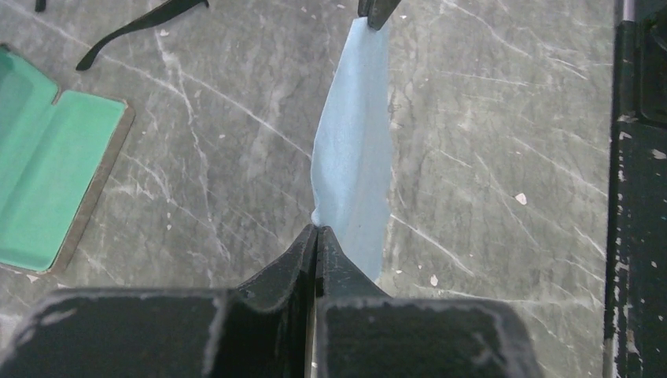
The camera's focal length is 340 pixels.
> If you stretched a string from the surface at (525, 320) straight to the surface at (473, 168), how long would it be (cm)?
Somewhere around 13.0 centimetres.
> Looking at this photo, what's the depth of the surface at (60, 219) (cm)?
29.2 centimetres.
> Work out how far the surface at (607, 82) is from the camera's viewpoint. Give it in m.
0.327 metres, roughly.
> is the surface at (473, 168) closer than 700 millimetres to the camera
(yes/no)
yes
